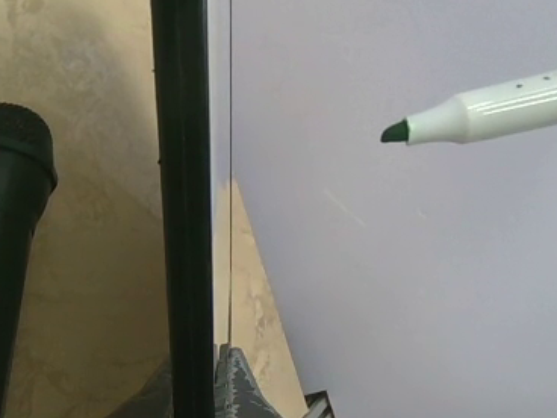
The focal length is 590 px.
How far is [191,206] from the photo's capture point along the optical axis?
7.0 centimetres

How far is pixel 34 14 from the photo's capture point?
0.392 m

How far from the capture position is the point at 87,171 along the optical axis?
0.386 meters

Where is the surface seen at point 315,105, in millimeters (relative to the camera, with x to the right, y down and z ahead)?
(39, -112, 664)

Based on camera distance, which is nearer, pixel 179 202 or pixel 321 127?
pixel 179 202

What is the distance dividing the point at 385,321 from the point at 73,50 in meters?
0.416

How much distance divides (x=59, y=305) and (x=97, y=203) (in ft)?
0.290

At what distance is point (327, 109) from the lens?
2.166 ft

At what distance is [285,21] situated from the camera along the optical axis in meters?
0.674

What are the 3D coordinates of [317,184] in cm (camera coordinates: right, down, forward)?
(4.2, -2.6, 66.5)

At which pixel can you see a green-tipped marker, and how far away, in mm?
[519, 99], 92 mm

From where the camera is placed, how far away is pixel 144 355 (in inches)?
14.71

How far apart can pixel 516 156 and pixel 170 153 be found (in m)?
0.588

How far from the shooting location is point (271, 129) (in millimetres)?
681

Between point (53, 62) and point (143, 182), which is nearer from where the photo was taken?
point (53, 62)

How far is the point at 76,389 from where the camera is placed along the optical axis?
30.5 centimetres

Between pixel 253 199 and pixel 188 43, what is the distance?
0.625m

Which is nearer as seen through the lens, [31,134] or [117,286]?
[31,134]
